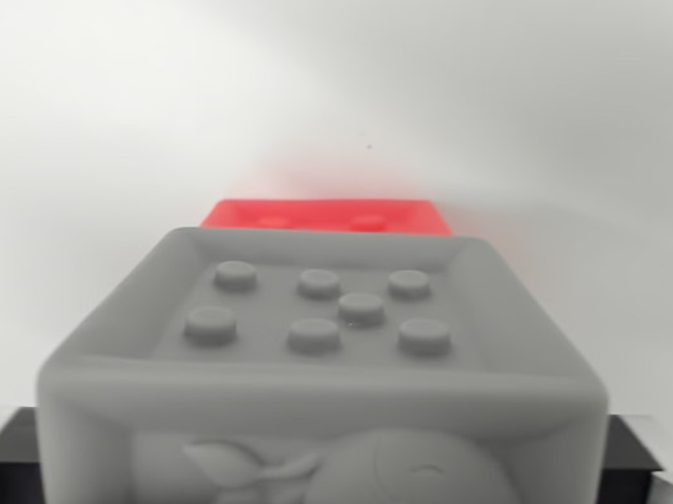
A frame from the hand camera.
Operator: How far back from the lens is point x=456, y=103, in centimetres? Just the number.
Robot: 15.9
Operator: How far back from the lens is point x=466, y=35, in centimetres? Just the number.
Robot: 15.5
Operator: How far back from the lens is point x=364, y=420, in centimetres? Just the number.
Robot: 6.8
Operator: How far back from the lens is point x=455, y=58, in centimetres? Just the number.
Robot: 15.6
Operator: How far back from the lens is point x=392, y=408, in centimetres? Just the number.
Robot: 6.8
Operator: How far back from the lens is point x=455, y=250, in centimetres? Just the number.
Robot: 11.1
